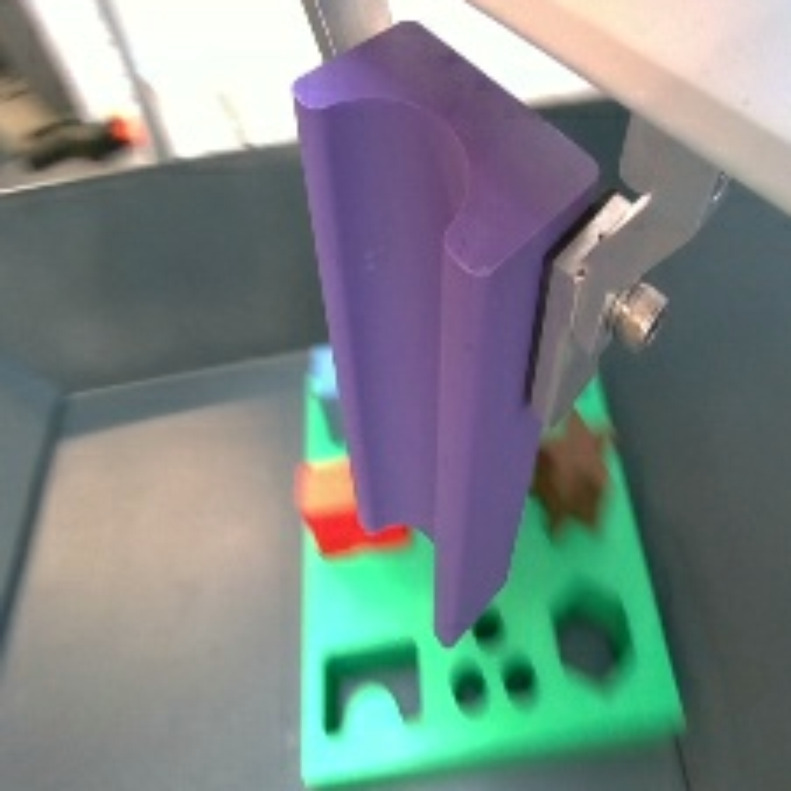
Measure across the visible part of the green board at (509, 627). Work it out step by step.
Actual size ≈ 22.7 cm
Edge pixels: (303, 679), (650, 592)
Size in pixels = √((650 - 303)² + (679 - 592)²) = 358 px
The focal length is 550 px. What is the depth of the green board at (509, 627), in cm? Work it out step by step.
Depth = focal length × actual size / size in pixels = 550 × 22.7 / 358 = 34.9 cm
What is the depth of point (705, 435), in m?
0.385
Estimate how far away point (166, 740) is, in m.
0.381
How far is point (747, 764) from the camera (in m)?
0.318
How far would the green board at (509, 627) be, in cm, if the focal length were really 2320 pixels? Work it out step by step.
Depth = focal length × actual size / size in pixels = 2320 × 22.7 / 358 = 147.1 cm
